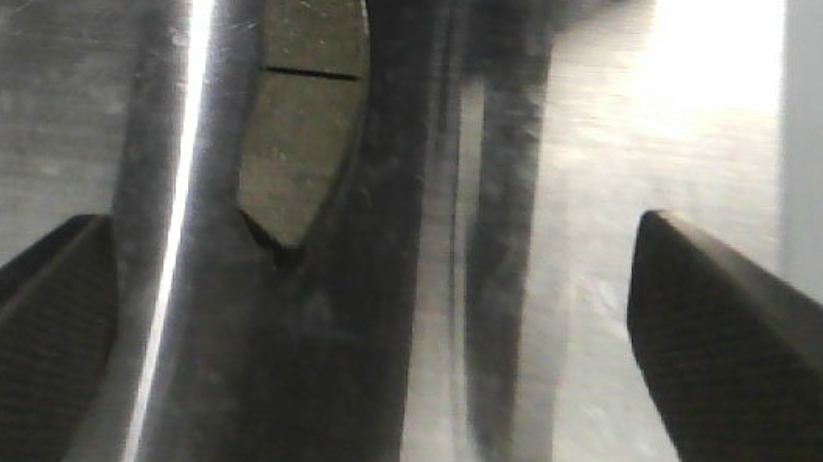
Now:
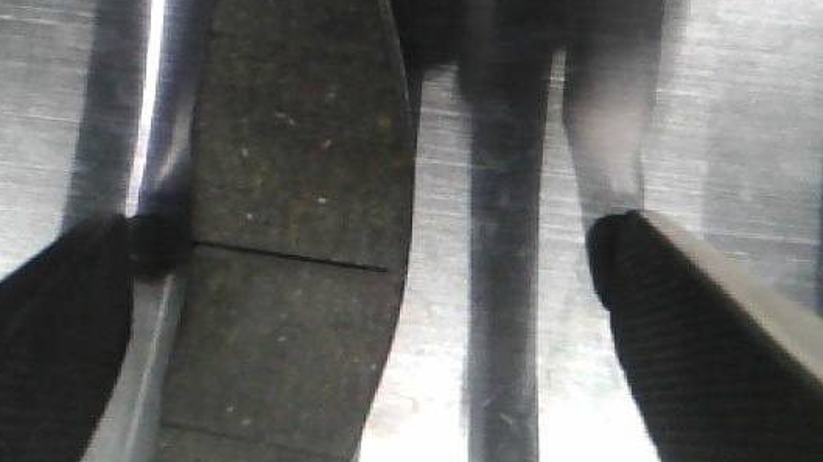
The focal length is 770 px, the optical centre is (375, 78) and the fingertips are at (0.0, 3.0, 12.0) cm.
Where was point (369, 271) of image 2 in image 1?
[344, 76]
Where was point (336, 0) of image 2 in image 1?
out of view
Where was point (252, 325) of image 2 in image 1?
[287, 106]
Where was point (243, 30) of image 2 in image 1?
out of view
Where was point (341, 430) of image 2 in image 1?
[331, 159]
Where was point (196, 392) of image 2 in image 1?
[259, 142]
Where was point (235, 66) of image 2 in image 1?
out of view
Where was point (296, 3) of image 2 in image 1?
out of view
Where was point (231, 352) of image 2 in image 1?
[276, 120]
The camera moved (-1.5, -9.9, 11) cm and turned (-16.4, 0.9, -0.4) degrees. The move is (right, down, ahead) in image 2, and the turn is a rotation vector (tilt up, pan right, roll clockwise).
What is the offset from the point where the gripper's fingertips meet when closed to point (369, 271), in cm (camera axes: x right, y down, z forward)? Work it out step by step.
In image 1: (344, 76)
Lens distortion: small
With the camera's turn undone = (344, 76) rotated by (16.4, -0.9, 0.4) degrees = (331, -151)
Parallax in y = -151 − 271 = -422 px
Pixels from centre = -151 − 78 = -229 px
Depth = (focal length × move down − pixels from centre × move ahead) / parallax = (770 × (-9.9) − (-229) × 11) / (-422) = (-7623 − (-2519)) / (-422) = -5104 / (-422) = 12.1 cm
Right of the camera = (x − centre x) × depth / focal length = (369 − 375) × 12.1 / 770 = -0.1 cm
Down from the camera = (y − centre y) × depth / focal length = (271 − 78) × 12.1 / 770 = 3.0 cm
From the fingertips = (right, down, depth) − fingertips = (-0.1, 3.0, 12.1) − (0.0, 3.0, 12.0) = (-0.1, 0.0, 0.1) cm
Between the fingers? yes
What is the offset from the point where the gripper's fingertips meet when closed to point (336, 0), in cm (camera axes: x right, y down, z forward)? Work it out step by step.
In image 1: out of view, so can't triangulate
Depth ≈ 11.5 cm
Right of the camera = (x − centre x) × depth / focal length = (336 − 375) × 11.5 / 770 = -0.6 cm
Down from the camera = (y − centre y) × depth / focal length = (0 − 78) × 11.5 / 770 = -1.2 cm
From the fingertips = (right, down, depth) − fingertips = (-0.6, -1.2, 11.5) − (0.0, 3.0, 12.0) = (-0.6, -4.2, -0.5) cm
Between the fingers? no
